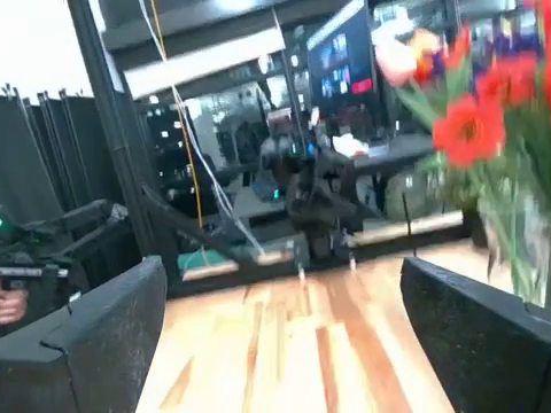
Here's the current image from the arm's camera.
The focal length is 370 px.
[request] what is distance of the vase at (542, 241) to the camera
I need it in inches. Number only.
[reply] 11.9
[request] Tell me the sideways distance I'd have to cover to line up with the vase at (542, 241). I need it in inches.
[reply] right: 8.9
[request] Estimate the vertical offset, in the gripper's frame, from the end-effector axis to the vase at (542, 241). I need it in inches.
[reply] down: 3.1
